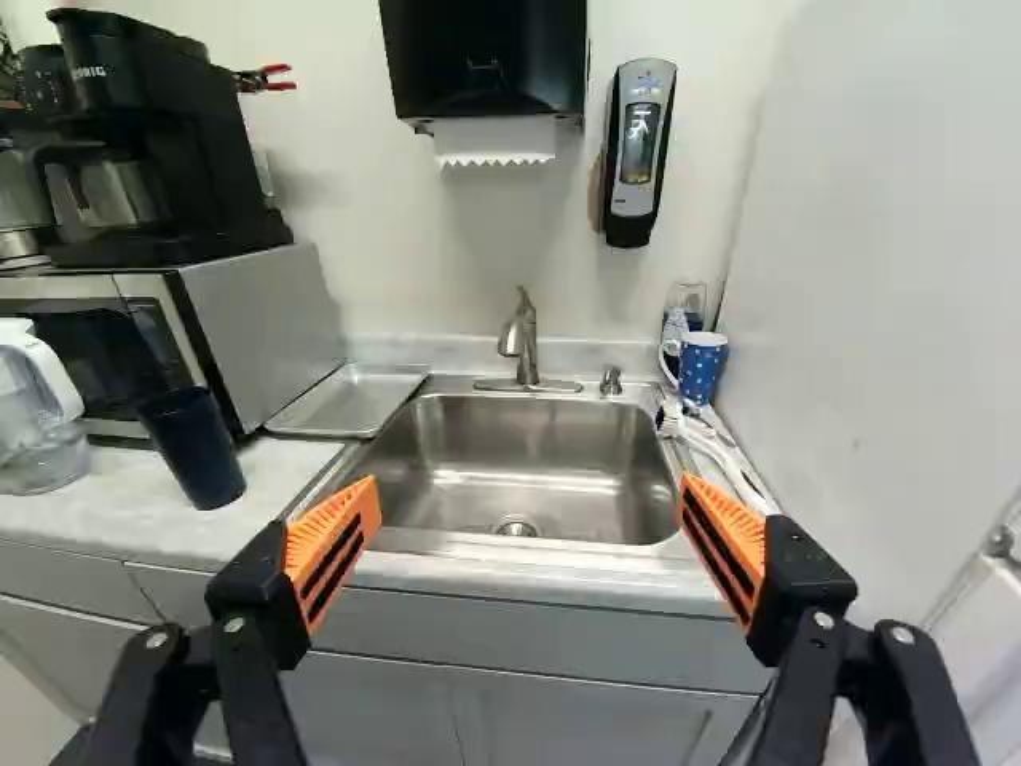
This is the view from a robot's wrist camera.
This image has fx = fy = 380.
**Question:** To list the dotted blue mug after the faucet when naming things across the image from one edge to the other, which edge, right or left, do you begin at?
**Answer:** Left

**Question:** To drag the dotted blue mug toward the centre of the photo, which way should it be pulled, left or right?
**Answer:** Left

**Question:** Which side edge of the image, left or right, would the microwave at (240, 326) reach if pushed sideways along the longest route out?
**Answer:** Right

